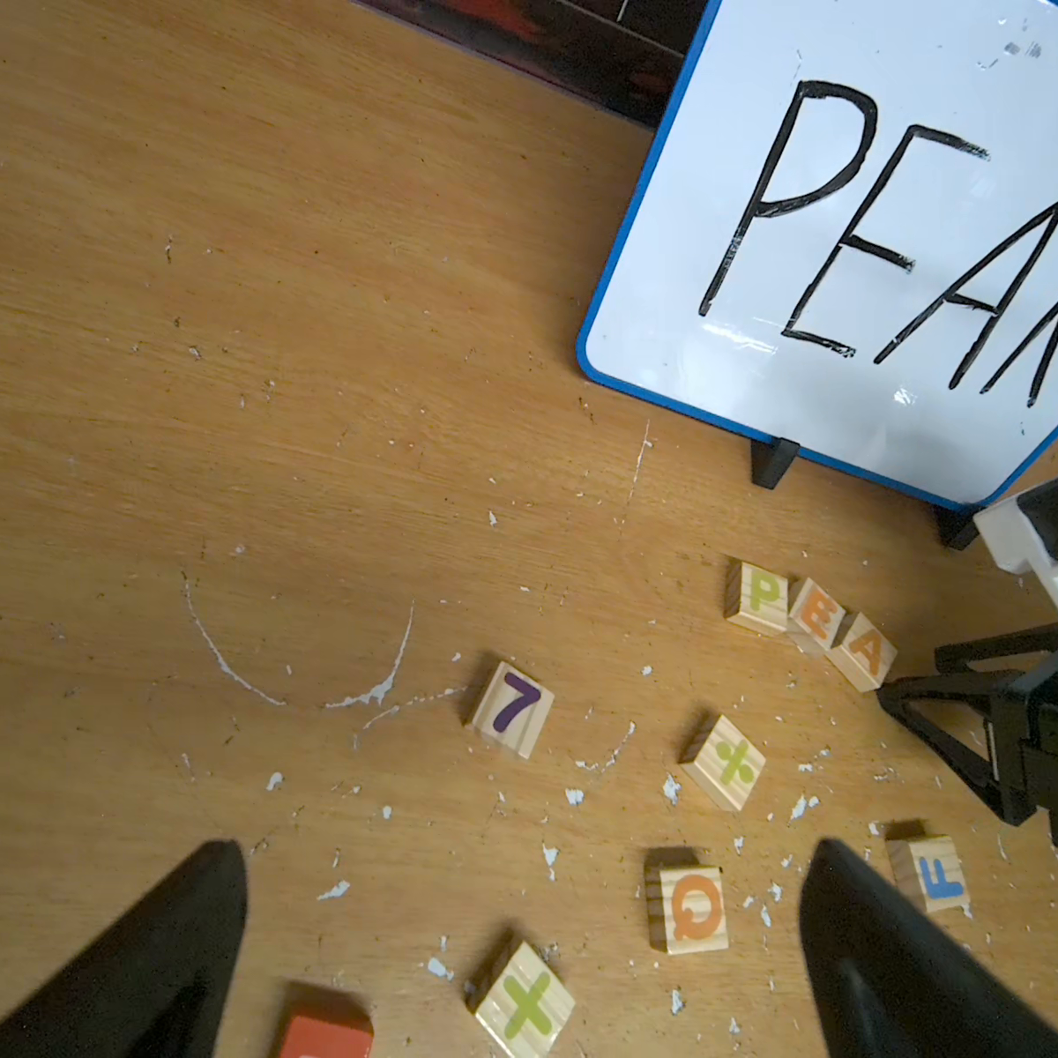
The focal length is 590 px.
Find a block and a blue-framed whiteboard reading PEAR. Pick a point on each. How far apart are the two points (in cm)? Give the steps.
Block: pixel (721, 762), depth ≈ 28.4 cm
Blue-framed whiteboard reading PEAR: pixel (933, 185), depth ≈ 28.8 cm
Gap across the image ≈ 28.2 cm
Depth gap = 28.8 - 28.4 = 0.4 cm
Total distance = sqrt(gap across the image^2 + depth gap^2) = sqrt(28.2^2 + 0.4^2) = 28.2 cm
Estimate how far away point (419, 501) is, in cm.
29.9
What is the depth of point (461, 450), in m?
0.317
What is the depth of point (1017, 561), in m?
0.256
